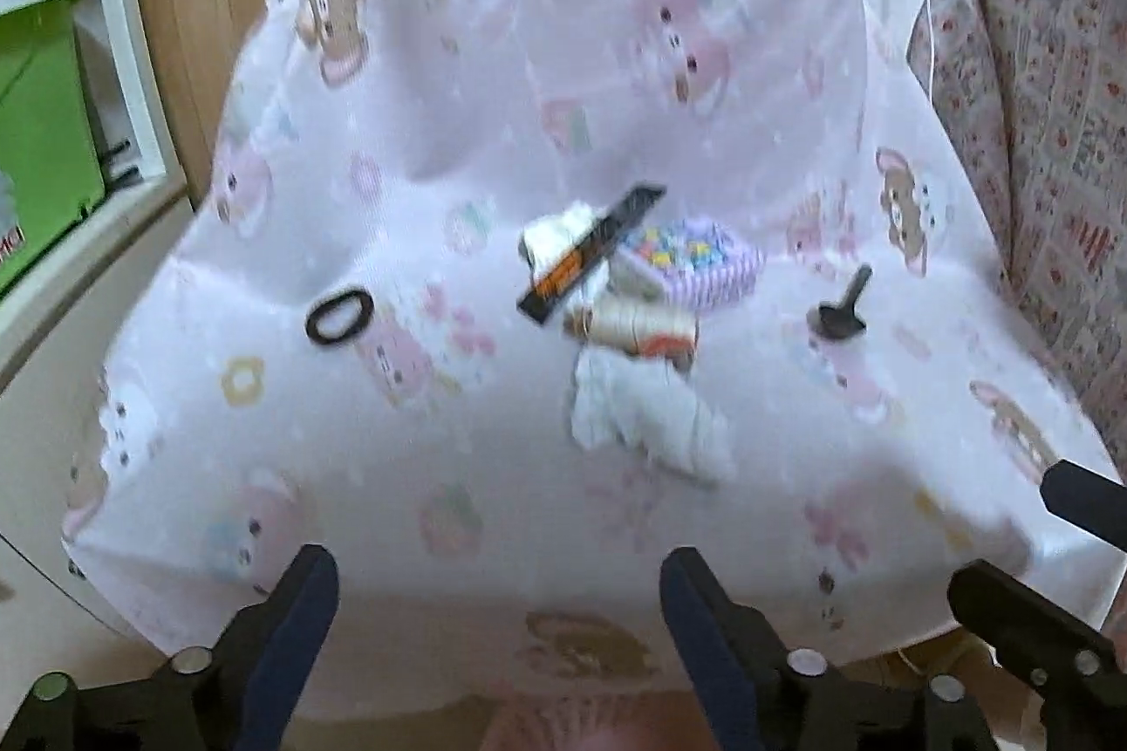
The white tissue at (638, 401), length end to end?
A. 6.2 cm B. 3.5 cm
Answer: A
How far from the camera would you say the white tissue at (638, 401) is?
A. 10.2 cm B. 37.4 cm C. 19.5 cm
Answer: C
